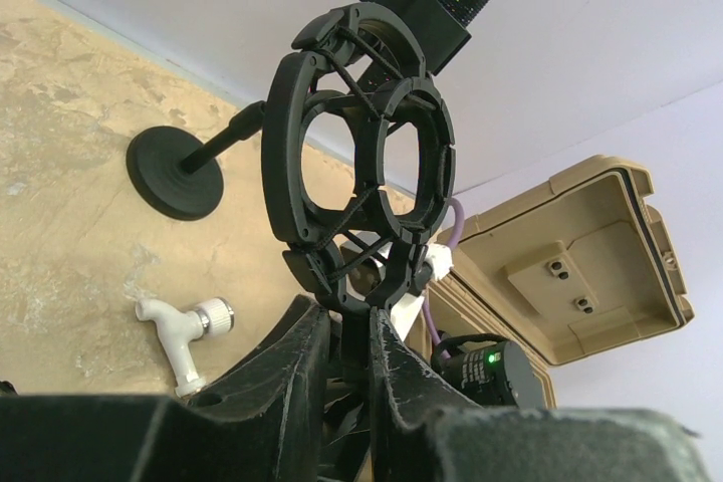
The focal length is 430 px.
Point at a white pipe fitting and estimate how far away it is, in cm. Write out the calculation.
Pixel: (210, 320)
Opposite edges: (164, 348), (233, 313)
Size in the image = √((233 - 164)² + (348 - 313)²) = 77 px
True size ≈ 7.0 cm
Depth = focal length · true size / size in the image = 430 · 7.0 / 77 = 39.1 cm
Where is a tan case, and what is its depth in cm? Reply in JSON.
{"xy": [564, 281], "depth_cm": 60.2}
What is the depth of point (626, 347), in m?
0.825
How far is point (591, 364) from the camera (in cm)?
85.6
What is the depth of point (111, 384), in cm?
35.7
